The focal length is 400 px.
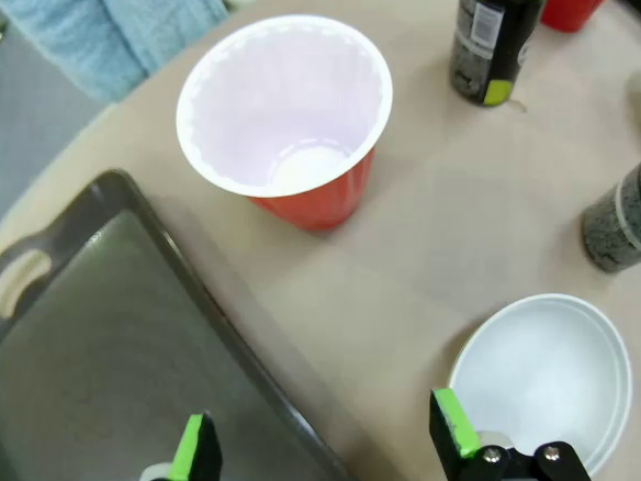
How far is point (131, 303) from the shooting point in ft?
0.78

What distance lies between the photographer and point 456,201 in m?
0.25

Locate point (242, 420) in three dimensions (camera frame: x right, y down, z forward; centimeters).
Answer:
(-4.6, 10.7, 21.8)

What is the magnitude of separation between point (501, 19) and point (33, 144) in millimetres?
1635

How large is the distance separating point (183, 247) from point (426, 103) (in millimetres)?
196

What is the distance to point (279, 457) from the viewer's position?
0.21m

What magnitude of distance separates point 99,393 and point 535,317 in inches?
11.33

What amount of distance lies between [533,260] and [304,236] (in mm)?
155

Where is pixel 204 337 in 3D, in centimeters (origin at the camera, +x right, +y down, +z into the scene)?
(-7.0, 5.9, 23.1)

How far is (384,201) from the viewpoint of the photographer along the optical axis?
0.25 meters

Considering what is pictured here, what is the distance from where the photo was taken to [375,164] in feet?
0.85

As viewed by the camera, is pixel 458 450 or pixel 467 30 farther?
pixel 467 30

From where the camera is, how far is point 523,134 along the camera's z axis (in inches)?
10.46

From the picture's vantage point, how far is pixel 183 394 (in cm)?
22.2

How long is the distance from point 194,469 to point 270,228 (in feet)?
0.56

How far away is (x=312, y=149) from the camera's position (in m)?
0.25

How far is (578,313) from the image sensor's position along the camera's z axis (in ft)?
0.72

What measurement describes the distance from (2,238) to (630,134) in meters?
0.54

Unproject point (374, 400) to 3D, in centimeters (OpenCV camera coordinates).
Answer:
(3.3, 9.4, 22.2)

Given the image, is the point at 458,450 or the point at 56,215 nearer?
the point at 458,450
